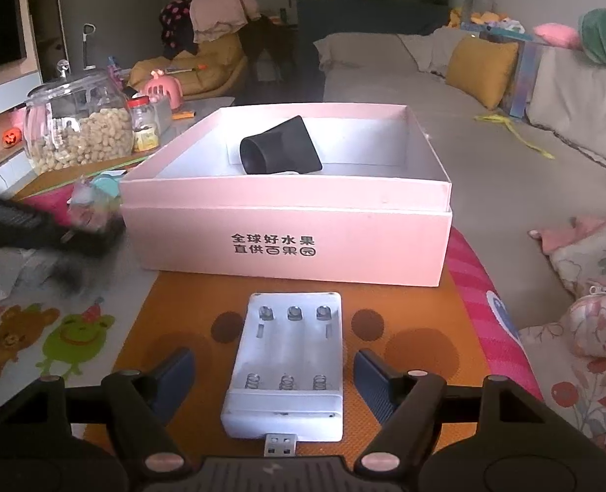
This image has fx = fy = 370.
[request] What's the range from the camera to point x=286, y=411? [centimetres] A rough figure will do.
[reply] Around 12 centimetres.
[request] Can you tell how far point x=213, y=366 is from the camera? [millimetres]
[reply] 173 millimetres, roughly.
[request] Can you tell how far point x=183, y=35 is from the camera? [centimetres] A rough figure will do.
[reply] I'd say 221 centimetres.
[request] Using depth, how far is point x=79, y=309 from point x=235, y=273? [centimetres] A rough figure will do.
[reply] Looks like 11 centimetres.
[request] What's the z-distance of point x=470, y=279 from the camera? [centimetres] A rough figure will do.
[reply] About 22 centimetres from the camera.
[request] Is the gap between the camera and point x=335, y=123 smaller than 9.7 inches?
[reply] No
